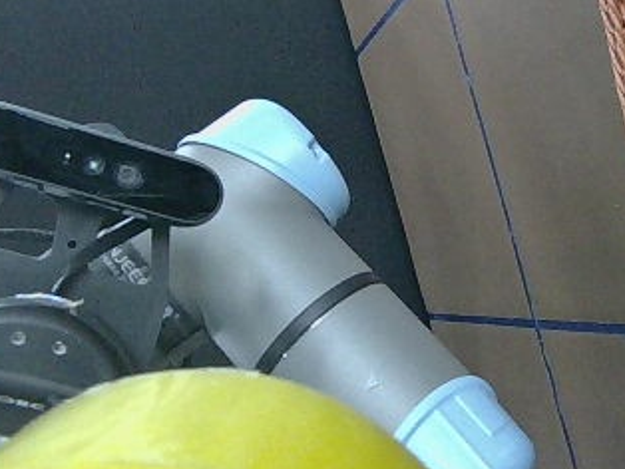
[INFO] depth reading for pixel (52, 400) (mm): 310
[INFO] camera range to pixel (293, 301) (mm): 393
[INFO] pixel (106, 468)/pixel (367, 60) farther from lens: pixel (367, 60)
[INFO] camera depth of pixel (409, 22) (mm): 1090
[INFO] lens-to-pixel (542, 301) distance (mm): 914
